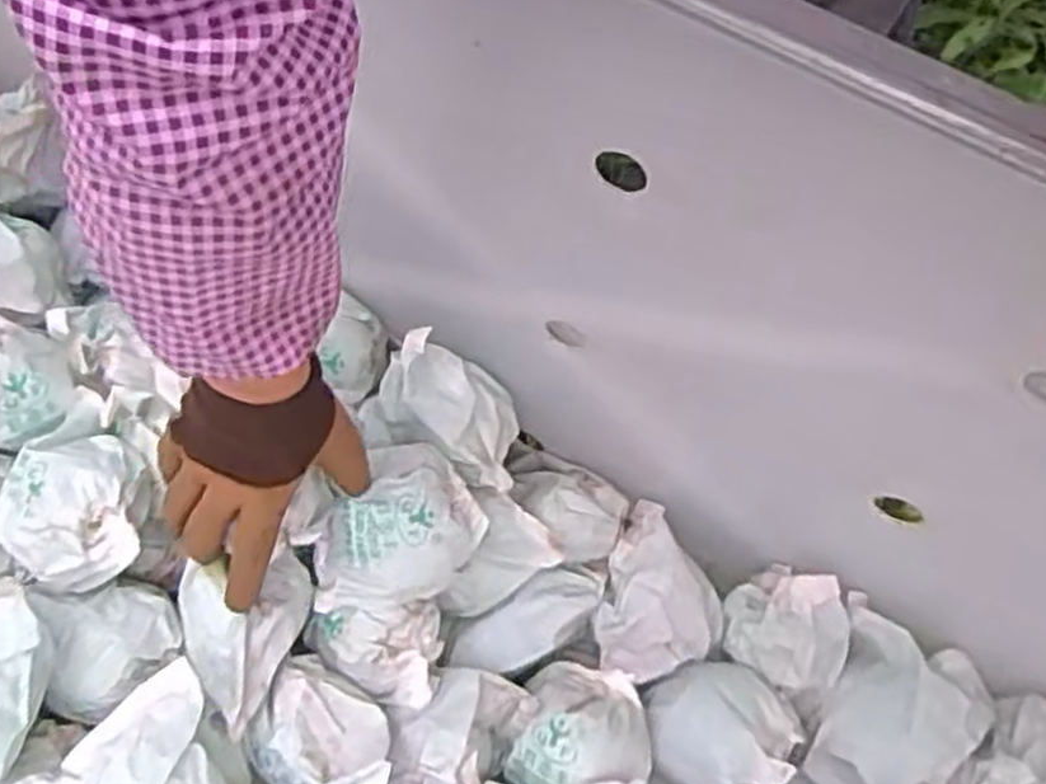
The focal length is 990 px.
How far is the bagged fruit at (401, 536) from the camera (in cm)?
67.4
